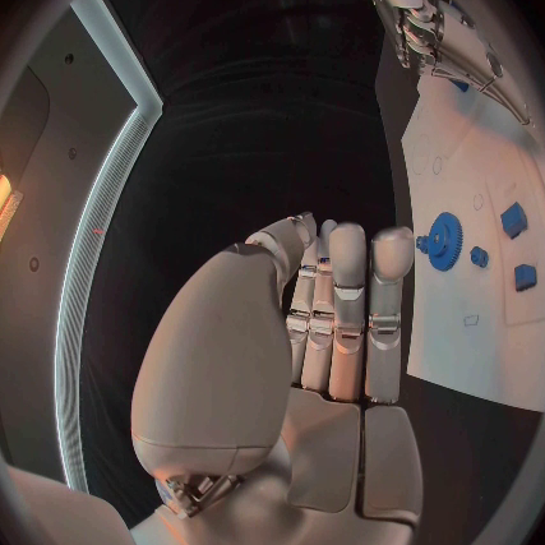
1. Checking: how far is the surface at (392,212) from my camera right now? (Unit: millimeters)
Close to 584 mm.
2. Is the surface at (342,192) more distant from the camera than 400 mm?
Yes
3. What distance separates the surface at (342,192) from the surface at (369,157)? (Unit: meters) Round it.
Roughly 0.20 m.
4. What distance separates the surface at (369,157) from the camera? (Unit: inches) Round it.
Around 25 in.
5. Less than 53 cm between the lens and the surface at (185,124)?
No
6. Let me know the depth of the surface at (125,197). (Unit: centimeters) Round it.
Roughly 107 cm.
